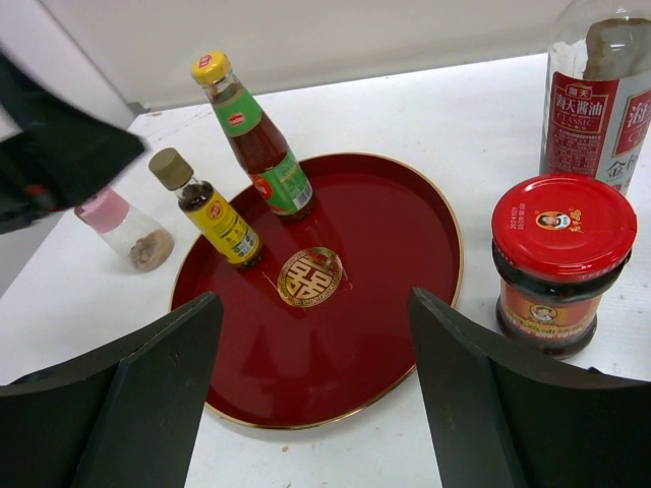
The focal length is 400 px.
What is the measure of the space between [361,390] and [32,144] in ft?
0.912

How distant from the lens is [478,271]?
350 mm

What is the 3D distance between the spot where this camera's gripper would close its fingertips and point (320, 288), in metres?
0.245

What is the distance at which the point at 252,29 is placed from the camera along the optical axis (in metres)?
0.614

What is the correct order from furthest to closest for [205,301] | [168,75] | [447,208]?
[168,75], [447,208], [205,301]

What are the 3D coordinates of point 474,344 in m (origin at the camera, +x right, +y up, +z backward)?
(0.033, -0.022, -0.090)

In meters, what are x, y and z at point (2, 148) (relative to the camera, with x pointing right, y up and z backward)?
(-0.184, 0.056, -0.224)

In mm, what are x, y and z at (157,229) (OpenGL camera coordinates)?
(-211, 23, -495)

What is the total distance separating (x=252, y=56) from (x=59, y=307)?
47.9 centimetres

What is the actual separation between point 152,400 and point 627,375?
1.008 ft

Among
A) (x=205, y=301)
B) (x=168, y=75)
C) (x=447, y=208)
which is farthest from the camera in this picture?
(x=168, y=75)

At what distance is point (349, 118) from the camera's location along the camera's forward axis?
54.0cm

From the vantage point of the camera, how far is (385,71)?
595 mm

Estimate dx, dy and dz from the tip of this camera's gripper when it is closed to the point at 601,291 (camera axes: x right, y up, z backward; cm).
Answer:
(14.6, -0.3, -5.4)

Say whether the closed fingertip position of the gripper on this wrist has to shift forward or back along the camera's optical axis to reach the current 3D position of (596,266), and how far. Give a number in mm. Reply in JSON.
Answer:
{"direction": "forward", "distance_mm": 39}

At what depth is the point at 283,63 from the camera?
0.653 metres

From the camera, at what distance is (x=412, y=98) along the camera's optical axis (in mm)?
519

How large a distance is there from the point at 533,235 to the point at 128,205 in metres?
0.429

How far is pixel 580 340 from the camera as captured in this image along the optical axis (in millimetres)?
266

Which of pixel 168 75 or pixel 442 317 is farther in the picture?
pixel 168 75

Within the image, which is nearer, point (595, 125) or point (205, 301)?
point (205, 301)

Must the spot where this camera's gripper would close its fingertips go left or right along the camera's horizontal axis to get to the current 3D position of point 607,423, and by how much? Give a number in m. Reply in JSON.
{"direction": "right", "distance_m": 0.039}

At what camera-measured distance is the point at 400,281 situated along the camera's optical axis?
1.204ft

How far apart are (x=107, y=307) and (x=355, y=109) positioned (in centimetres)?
41.3

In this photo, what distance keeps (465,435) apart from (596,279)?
148 millimetres

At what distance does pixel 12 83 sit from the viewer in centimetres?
21.7

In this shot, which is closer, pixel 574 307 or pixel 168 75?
pixel 574 307
